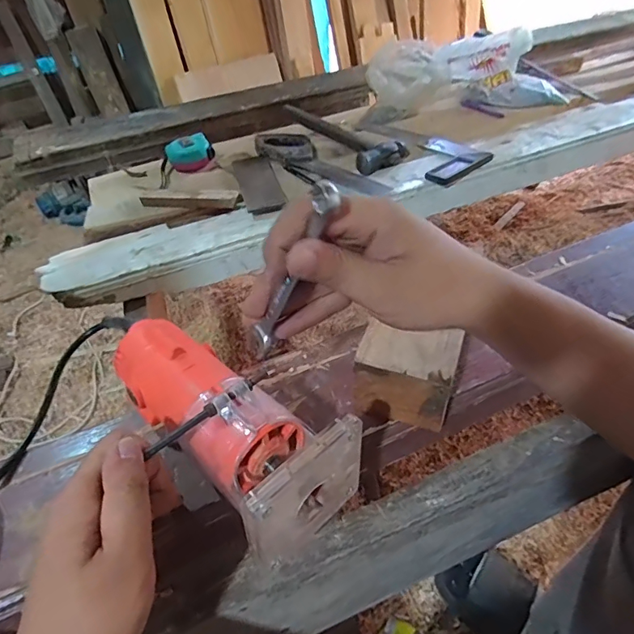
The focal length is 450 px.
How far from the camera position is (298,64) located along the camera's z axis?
1748 millimetres

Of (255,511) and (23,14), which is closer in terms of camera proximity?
(255,511)

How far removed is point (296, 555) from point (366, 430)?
0.108 m

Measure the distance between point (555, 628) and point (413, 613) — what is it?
0.704 feet

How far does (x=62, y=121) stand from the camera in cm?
180.6

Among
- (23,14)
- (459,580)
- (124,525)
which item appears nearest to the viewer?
(124,525)

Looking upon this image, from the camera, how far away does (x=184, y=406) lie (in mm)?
325

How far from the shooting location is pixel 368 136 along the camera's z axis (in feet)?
2.692

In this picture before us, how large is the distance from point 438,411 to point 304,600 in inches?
7.85

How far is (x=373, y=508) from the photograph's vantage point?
368 millimetres

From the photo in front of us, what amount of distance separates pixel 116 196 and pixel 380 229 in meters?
0.643

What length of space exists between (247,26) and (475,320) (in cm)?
186.6

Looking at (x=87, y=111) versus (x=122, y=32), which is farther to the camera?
(x=87, y=111)

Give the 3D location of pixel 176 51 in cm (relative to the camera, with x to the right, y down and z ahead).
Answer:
(-50.4, -95.0, 160.4)

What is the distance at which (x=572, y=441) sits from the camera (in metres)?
0.391

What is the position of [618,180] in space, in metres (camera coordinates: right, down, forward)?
(0.950, -0.432, 1.421)

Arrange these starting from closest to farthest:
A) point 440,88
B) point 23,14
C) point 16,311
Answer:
point 440,88
point 16,311
point 23,14

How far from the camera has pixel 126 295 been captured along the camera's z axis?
584 mm

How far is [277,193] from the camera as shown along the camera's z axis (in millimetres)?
677

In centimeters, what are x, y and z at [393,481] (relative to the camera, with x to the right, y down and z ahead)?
(14.3, 30.4, 83.7)

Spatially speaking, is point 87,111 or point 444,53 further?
point 87,111

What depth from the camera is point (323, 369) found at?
40.7 centimetres

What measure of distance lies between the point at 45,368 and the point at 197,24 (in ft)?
4.334
